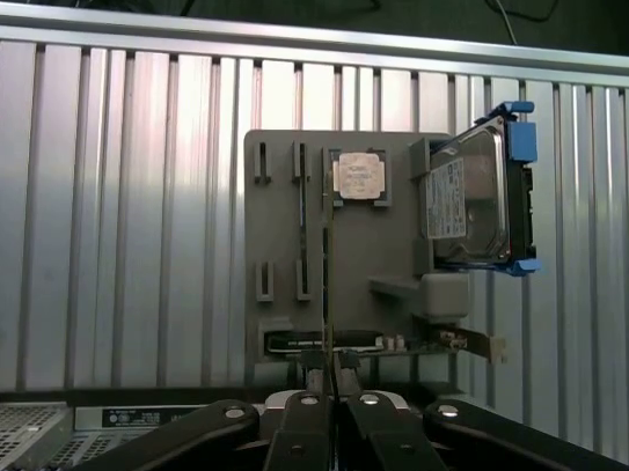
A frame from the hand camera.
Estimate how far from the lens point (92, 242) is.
40.9 centimetres
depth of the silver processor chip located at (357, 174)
42.7 centimetres
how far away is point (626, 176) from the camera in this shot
49.7 centimetres
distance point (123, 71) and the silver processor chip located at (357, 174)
24.1 centimetres
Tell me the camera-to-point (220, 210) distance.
42.8 centimetres
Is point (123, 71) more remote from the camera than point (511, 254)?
yes
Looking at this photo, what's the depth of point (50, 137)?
40.9 centimetres
